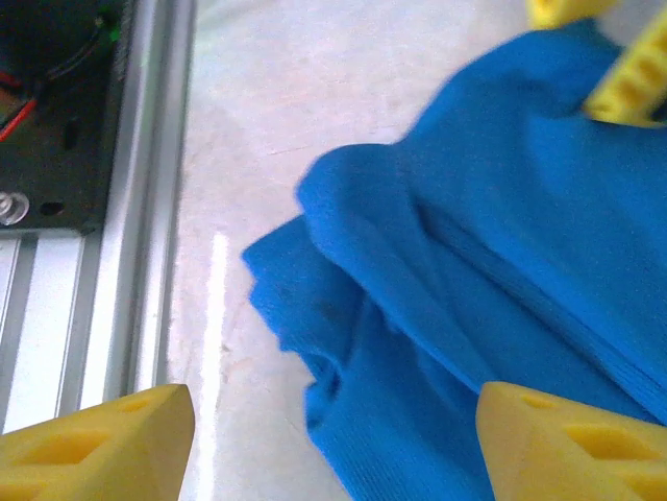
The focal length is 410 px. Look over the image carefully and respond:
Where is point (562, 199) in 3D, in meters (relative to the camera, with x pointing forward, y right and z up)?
(0.158, 0.091, 0.020)

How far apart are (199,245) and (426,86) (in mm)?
123

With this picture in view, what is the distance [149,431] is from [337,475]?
85mm

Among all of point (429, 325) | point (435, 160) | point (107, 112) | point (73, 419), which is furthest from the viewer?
point (107, 112)

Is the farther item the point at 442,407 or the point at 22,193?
the point at 22,193

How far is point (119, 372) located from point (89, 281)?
0.04 metres

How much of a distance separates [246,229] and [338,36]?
10.4 centimetres

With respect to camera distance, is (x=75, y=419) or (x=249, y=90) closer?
(x=75, y=419)

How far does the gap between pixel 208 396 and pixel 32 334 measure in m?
0.08

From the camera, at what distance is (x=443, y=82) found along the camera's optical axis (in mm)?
184

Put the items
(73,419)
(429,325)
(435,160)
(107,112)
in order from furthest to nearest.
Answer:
(107,112)
(435,160)
(429,325)
(73,419)

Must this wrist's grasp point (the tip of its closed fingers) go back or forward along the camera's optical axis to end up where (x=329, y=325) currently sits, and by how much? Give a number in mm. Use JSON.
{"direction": "forward", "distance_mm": 54}

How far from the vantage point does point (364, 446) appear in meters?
0.14

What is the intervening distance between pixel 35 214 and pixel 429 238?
0.16m

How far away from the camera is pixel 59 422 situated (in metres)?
0.07

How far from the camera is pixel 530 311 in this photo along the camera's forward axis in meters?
0.15

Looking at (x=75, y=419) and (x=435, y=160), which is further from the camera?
(x=435, y=160)

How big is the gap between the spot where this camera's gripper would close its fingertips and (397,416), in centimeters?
5.5

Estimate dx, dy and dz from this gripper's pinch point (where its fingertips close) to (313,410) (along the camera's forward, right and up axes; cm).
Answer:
(5.5, -0.7, -2.2)

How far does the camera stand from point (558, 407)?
0.08 m

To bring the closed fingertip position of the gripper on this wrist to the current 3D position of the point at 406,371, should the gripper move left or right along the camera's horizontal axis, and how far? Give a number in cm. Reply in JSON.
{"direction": "right", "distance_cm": 2.6}

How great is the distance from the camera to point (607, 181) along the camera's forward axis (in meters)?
0.16

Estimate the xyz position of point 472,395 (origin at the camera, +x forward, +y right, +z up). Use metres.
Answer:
(0.138, 0.049, -0.048)

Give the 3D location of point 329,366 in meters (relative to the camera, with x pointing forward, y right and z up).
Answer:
(0.148, 0.000, -0.042)

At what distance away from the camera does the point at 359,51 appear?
0.627 ft

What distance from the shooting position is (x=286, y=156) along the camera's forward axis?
18.0 centimetres

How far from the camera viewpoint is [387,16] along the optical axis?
19.5 centimetres
